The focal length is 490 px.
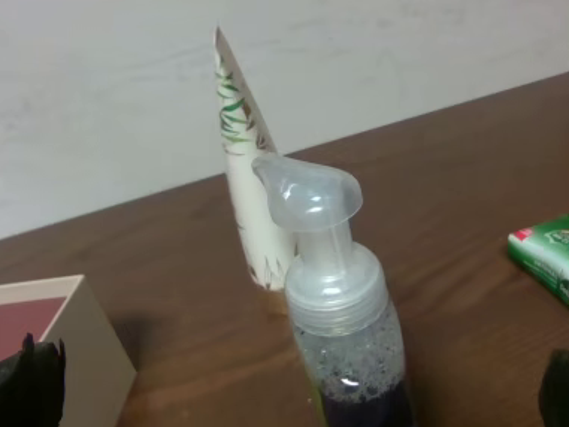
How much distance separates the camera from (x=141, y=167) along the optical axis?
0.607 m

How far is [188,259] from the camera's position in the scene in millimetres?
472

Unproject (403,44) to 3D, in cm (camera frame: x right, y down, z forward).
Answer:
(15.3, -21.6, 60.8)

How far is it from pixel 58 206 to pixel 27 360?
57.2 cm

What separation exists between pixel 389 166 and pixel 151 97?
0.288m

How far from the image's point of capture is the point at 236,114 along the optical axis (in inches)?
11.74

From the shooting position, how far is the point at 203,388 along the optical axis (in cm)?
32.7

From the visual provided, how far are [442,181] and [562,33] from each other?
351 millimetres

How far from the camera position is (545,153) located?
49.4 cm

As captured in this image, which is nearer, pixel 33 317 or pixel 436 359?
pixel 436 359

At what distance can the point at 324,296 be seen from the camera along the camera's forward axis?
7.09 inches

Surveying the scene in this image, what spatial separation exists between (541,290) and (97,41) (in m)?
0.494

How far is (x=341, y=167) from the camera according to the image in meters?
0.570

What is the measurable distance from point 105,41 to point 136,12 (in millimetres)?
46

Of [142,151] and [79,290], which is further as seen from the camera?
[142,151]

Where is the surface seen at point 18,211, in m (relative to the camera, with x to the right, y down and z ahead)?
(-0.323, -0.003, 0.598)

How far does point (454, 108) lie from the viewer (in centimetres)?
64.8

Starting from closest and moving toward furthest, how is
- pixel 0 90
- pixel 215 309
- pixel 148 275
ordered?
pixel 215 309 → pixel 148 275 → pixel 0 90

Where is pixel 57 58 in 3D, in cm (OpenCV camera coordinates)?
(-24.6, -16.8, 53.1)

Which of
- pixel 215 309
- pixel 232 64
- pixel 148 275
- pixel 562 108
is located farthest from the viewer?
pixel 562 108

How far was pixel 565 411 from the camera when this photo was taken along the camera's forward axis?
86 millimetres

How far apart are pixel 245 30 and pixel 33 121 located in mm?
262

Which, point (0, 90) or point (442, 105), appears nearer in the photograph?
point (0, 90)
